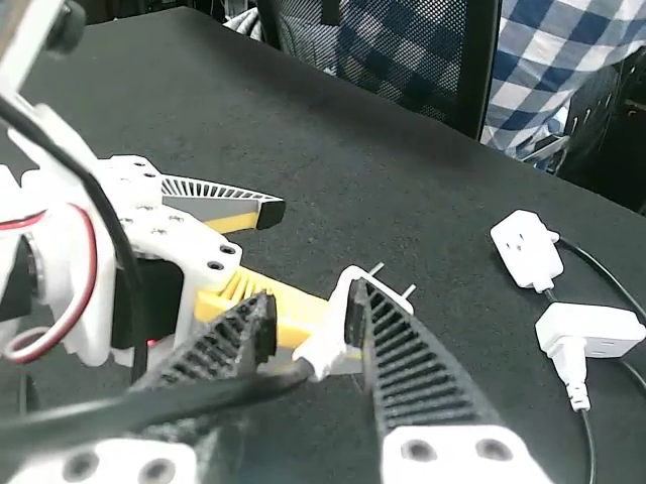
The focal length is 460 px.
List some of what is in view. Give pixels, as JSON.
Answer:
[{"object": "plug", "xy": [333, 338]}]

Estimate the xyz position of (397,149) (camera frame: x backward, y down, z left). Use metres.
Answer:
(-0.397, -0.075, -0.069)

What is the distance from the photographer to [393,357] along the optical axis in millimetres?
99

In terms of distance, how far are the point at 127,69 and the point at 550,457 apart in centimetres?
47.8

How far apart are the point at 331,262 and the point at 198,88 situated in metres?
0.25

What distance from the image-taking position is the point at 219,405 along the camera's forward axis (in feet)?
0.29

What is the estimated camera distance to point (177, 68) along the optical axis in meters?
0.47

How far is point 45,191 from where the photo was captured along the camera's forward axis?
14.4 centimetres

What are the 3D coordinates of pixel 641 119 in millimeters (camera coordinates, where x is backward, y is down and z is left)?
(-1053, -268, -744)

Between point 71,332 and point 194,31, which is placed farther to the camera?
point 194,31

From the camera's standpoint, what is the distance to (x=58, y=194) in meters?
0.14

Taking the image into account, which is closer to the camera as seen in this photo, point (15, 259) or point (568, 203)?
point (15, 259)

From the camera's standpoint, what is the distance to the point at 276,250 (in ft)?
1.00

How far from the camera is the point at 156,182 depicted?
0.18 m

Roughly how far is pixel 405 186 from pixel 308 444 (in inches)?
8.36

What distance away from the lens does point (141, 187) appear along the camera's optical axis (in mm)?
166

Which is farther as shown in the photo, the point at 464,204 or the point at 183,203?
the point at 464,204

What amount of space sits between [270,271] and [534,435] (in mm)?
171
